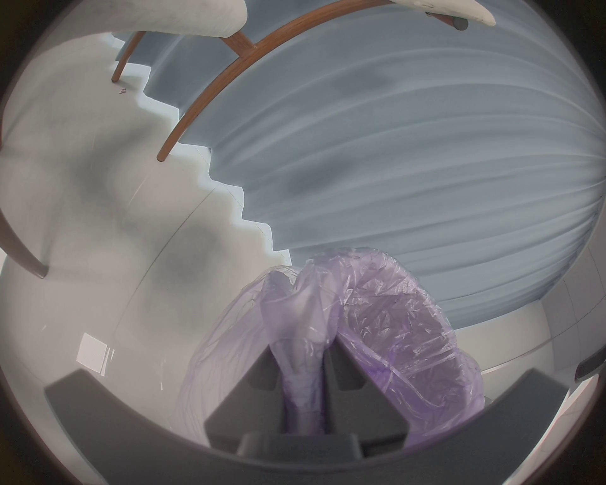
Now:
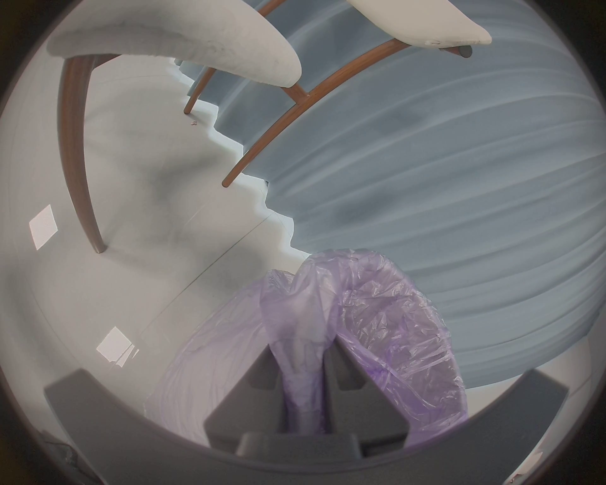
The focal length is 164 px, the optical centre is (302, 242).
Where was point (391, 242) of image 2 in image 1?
[347, 208]
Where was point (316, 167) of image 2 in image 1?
[265, 130]
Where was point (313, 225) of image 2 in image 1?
[266, 193]
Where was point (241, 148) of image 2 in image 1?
[177, 112]
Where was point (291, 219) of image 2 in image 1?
[240, 188]
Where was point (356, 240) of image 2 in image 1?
[311, 207]
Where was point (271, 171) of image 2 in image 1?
[213, 136]
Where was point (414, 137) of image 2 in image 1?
[379, 101]
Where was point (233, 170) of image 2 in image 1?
[168, 140]
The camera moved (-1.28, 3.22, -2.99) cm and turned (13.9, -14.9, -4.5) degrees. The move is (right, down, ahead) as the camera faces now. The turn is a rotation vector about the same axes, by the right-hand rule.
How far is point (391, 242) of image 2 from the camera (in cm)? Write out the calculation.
In image 1: (347, 208)
Lens distortion: too large to triangulate
Depth ≈ 57.5 cm
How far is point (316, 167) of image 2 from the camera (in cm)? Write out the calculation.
In image 1: (265, 130)
Lens distortion: too large to triangulate
Depth ≈ 48.0 cm
